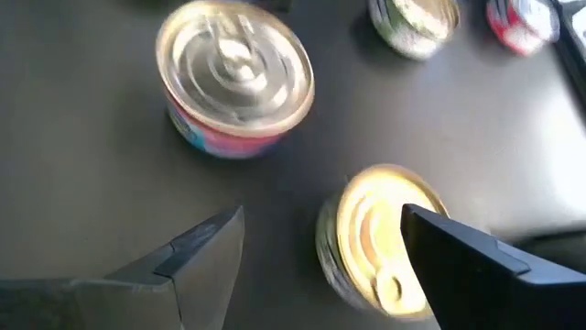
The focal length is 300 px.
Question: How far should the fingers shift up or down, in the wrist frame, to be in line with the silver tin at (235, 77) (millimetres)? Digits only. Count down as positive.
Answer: -45

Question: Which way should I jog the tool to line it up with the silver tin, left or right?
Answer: left

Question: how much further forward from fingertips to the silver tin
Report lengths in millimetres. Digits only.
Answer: 63

